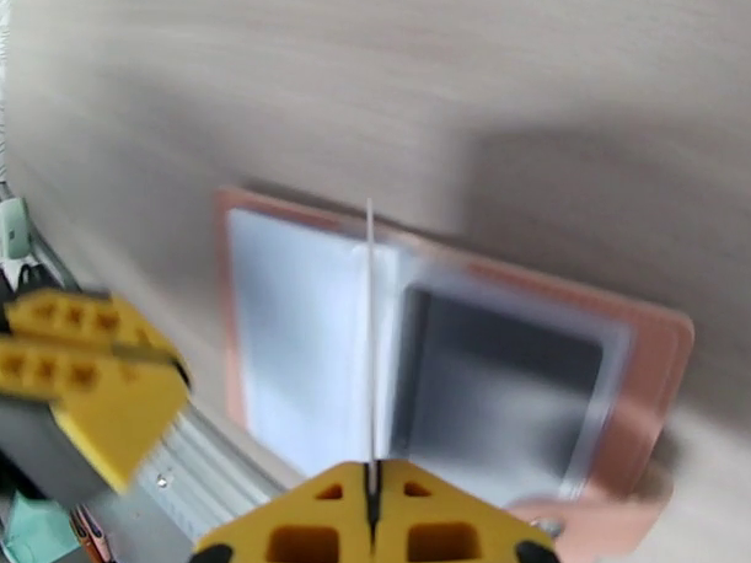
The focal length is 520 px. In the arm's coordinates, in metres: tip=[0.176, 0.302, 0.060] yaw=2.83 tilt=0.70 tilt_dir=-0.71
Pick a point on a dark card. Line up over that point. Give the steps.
Dark card: at (499, 376)
Where the gripper would land: (499, 392)
Error right in the image ≈ 0.000 m
Error up in the image ≈ 0.004 m
Image right, in the arm's axes = (cos(yaw), sin(yaw)) = (cos(2.83), sin(2.83)) = (-0.952, 0.307)
Image up, in the arm's axes = (-sin(yaw), cos(yaw)) = (-0.307, -0.952)
Move = error right × image right + error up × image up = 0.000 × (-0.952, 0.307) + 0.004 × (-0.307, -0.952) = (-0.001, -0.004) m
Goal = tip + move = (0.176, 0.302) + (-0.001, -0.004) = (0.175, 0.298) m
Distance to move = √((-0.001)² + (-0.004)²) = 0.004 m
Lined up already (within 0.02 m)? 0.004 < 0.02, so yes
